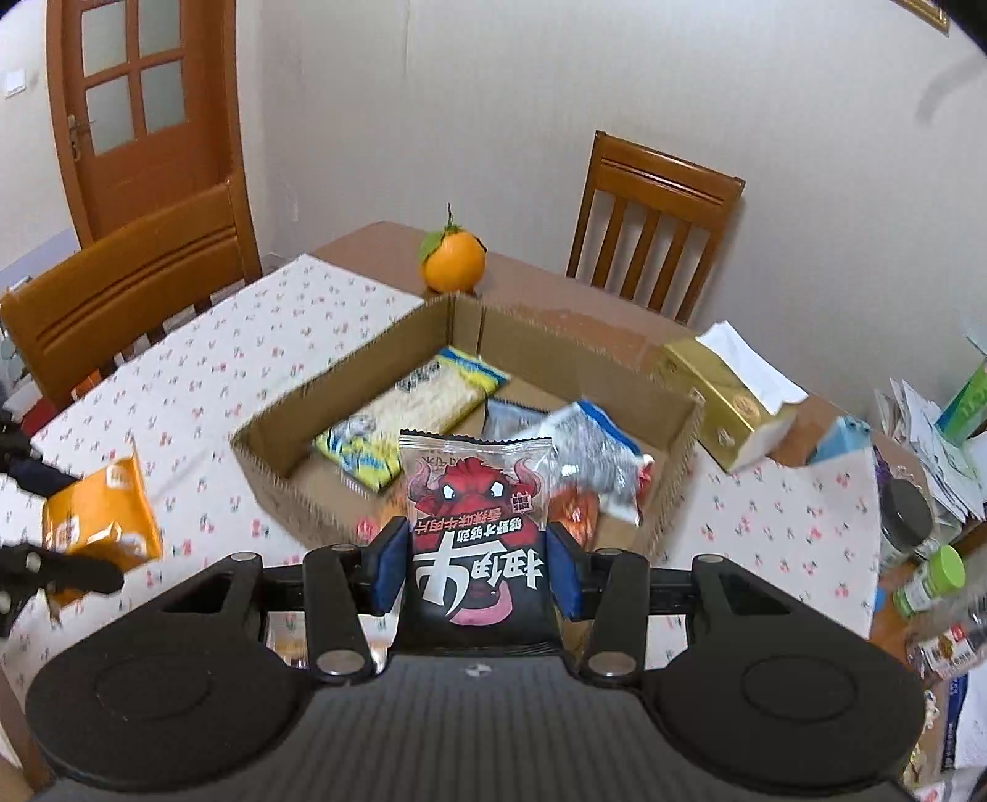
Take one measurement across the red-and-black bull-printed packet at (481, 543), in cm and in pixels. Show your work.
True span ≈ 3.9 cm
Edges: (411, 541), (545, 545)
Apparent span = √((545 - 411)² + (545 - 541)²) = 134 px
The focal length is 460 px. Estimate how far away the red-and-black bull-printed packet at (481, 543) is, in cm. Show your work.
Depth = focal length · true span / apparent span = 460 · 3.9 / 134 = 13.4 cm
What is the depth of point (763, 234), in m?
0.92
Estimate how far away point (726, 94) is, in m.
0.75
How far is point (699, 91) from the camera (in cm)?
78.5
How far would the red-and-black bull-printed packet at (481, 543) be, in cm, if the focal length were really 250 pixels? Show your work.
Depth = focal length · true span / apparent span = 250 · 3.9 / 134 = 7.3 cm
